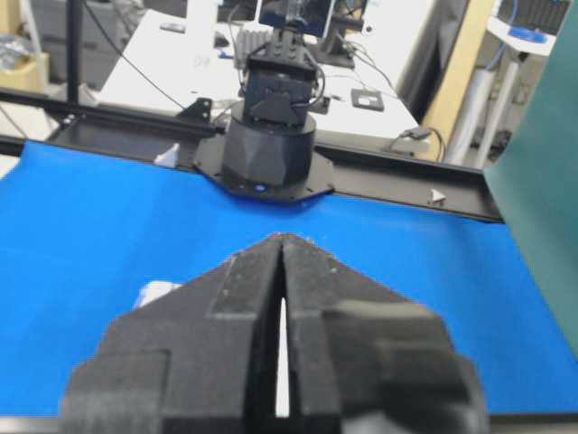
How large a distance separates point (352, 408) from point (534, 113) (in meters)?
0.68

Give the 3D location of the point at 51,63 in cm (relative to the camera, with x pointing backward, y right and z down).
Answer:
(-317.5, -126.8, -87.5)

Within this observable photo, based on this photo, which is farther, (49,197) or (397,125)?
(397,125)

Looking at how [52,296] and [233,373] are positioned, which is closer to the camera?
[233,373]

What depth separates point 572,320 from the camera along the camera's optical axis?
0.59 m

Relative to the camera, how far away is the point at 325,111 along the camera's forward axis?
1.16 m

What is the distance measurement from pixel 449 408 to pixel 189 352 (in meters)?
0.04

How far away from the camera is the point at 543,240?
65.2 cm

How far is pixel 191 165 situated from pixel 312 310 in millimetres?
752

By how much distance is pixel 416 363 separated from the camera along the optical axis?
3.12 inches

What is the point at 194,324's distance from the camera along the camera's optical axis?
0.292 ft

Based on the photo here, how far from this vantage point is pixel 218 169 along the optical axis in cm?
78.5

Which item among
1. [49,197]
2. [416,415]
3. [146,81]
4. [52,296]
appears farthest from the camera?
[146,81]

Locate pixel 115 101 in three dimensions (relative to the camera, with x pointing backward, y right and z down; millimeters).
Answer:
(-1035, -300, -218)

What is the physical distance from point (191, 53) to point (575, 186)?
36.12 inches

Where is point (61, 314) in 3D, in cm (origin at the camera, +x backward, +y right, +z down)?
(-53.9, -20.5, 8.1)

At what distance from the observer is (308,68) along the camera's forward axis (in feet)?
2.22

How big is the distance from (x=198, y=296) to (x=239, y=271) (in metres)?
0.02

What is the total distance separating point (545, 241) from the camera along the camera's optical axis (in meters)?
0.65

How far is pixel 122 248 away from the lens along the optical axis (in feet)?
2.10

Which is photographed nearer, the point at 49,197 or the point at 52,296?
the point at 52,296

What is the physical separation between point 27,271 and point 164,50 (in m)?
0.91

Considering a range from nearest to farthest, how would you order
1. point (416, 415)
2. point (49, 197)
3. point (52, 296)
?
point (416, 415), point (52, 296), point (49, 197)
